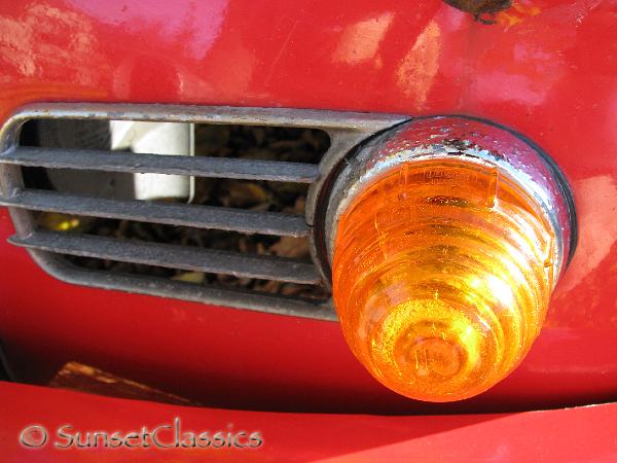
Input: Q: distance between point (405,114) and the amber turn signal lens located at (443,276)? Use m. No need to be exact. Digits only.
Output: 0.06
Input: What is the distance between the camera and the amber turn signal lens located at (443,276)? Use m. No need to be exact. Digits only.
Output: 0.27
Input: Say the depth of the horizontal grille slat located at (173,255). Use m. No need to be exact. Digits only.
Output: 0.35
